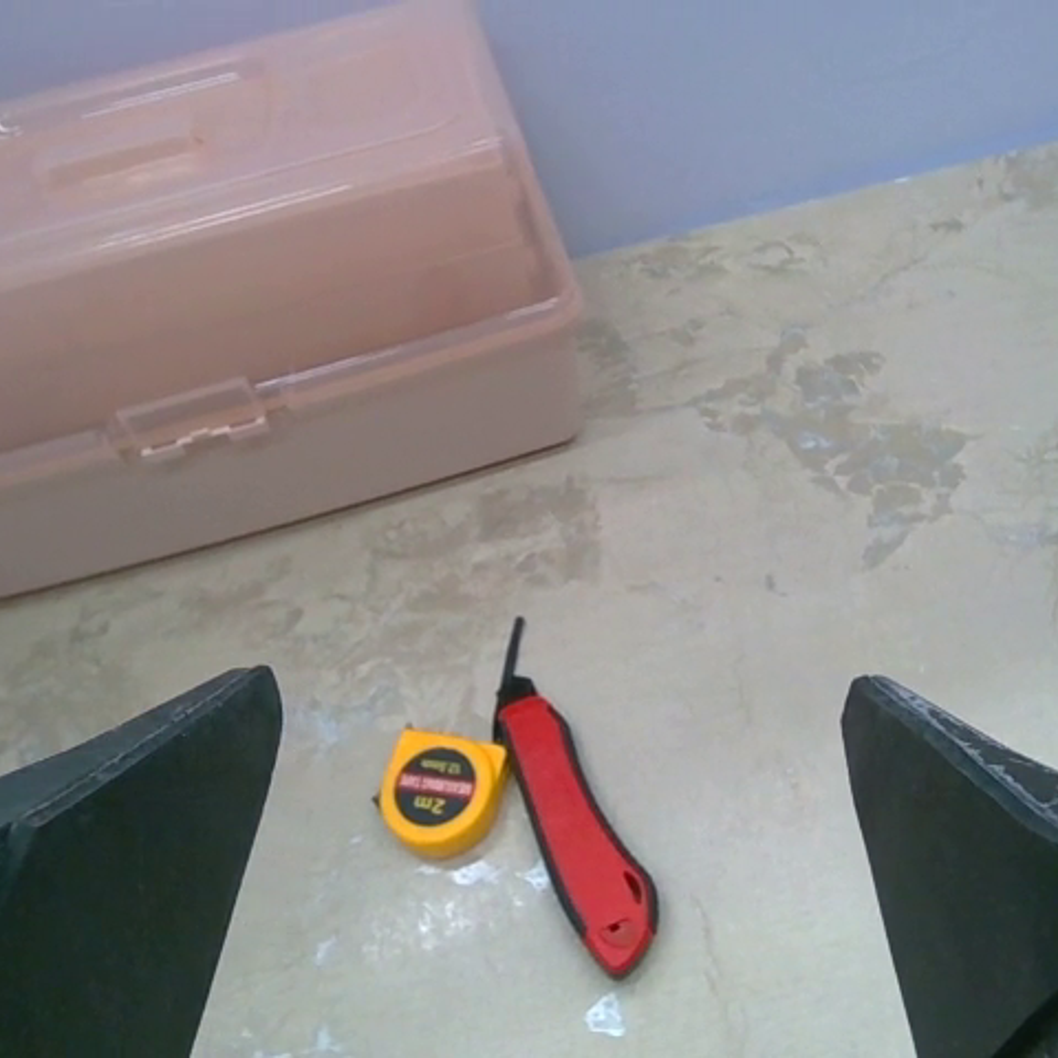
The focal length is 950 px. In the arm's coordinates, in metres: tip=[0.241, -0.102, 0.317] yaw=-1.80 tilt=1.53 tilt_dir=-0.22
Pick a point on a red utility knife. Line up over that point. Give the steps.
Red utility knife: pixel (605, 887)
Spot straight below the gripper: below the picture
Error right in the picture ~ -0.035 m
Error up in the picture ~ 0.071 m
Picture right, in the arm's axes = (cos(yaw), sin(yaw)) = (cos(-1.80), sin(-1.80)) = (-0.227, -0.974)
Picture up, in the arm's axes = (-sin(yaw), cos(yaw)) = (0.974, -0.227)
Move = error right * picture right + error up * picture up = -0.035 * (-0.227, -0.974) + 0.071 * (0.974, -0.227) = (0.077, 0.018) m
New position = tip + move = (0.241, -0.102) + (0.077, 0.018) = (0.318, -0.084) m
Distance to move = sqrt(0.077**2 + 0.018**2) = 0.079 m
Lined up already (within 0.02 m)? 0.079 >= 0.02, so no
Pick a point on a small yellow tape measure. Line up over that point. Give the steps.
Small yellow tape measure: pixel (441, 783)
Spot straight below the gripper: below the picture
Error right in the picture ~ -0.114 m
Error up in the picture ~ 0.122 m
Picture right, in the arm's axes = (cos(yaw), sin(yaw)) = (cos(-1.80), sin(-1.80)) = (-0.227, -0.974)
Picture up, in the arm's axes = (-sin(yaw), cos(yaw)) = (0.974, -0.227)
Move = error right * picture right + error up * picture up = -0.114 * (-0.227, -0.974) + 0.122 * (0.974, -0.227) = (0.145, 0.083) m
New position = tip + move = (0.241, -0.102) + (0.145, 0.083) = (0.386, -0.019) m
Distance to move = sqrt(0.145**2 + 0.083**2) = 0.167 m
Lined up already (within 0.02 m)? 0.167 >= 0.02, so no
